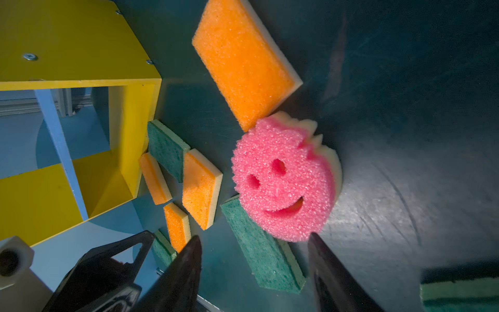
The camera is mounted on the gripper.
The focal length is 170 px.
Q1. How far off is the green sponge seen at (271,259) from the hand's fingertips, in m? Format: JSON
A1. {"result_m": 0.140}

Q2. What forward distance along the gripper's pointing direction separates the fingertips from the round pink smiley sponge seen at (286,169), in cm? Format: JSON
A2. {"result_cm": 5.4}

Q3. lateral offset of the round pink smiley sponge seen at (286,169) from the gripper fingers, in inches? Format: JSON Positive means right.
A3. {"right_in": 1.2}

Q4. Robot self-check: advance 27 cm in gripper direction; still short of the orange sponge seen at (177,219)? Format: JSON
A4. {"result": false}

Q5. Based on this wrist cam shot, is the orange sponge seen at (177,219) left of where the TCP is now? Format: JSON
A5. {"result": true}

